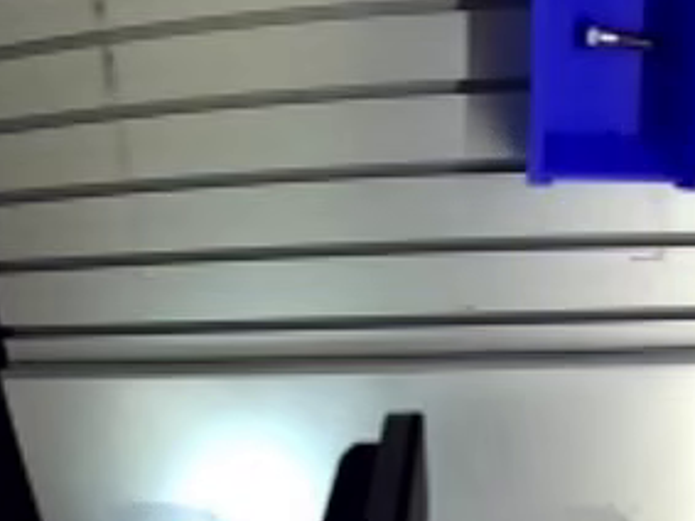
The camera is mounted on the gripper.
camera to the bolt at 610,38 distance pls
52.0 cm
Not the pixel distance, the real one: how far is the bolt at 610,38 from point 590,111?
4.8 cm
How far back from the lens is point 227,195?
60.4 cm
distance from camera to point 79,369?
66.0 cm
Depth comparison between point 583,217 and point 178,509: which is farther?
Point 178,509
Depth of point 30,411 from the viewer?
67.1 cm
